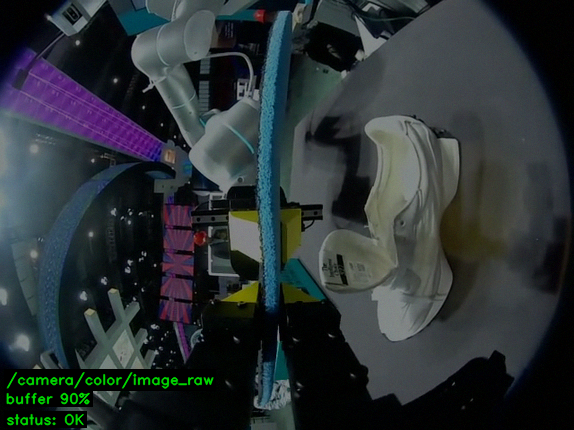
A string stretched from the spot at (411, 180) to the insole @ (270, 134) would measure 0.18 metres.
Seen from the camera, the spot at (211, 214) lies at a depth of 0.18 metres.
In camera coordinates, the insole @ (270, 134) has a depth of 0.06 metres.
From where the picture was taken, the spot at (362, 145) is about 0.37 metres away.
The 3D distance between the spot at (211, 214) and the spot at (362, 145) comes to 0.35 metres.
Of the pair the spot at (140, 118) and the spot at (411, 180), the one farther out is the spot at (140, 118).
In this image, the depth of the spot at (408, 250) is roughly 0.15 metres.
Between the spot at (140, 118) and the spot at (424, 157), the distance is 6.47 metres.
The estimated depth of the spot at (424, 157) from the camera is 0.14 metres.
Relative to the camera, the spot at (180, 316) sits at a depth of 5.78 metres.
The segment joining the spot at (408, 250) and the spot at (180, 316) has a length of 7.90 metres.
